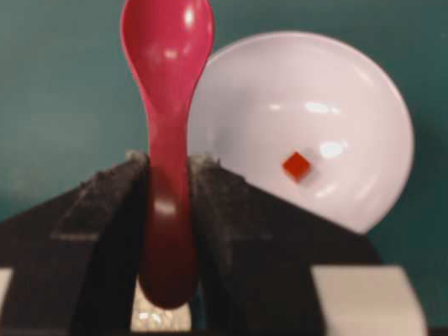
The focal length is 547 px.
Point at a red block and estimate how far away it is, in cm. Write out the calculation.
Position in the image: (297, 166)
Edges: (288, 157), (305, 175)
Apparent size = sqrt((305 - 288)**2 + (175 - 157)**2) = 25 px
Actual size ~ 1.8 cm
Depth = focal length * actual size / apparent size = 547 * 1.8 / 25 = 39.4 cm
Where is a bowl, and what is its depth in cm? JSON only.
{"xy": [381, 107], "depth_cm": 35.2}
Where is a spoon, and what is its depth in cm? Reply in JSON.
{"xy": [166, 32], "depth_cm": 16.7}
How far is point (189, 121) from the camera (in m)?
0.380
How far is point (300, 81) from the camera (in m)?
0.405
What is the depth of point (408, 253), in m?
0.364
